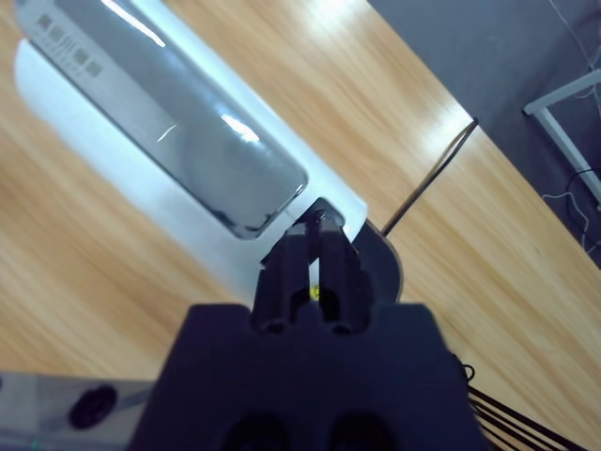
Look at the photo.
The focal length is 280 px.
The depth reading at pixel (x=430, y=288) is 40.6 centimeters.
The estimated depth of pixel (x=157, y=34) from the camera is 13.9 centimeters.
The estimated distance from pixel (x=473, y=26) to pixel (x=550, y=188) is 91.0 centimeters.
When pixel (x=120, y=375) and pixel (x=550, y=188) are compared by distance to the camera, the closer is pixel (x=120, y=375).
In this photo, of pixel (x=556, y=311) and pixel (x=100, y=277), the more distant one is pixel (x=556, y=311).
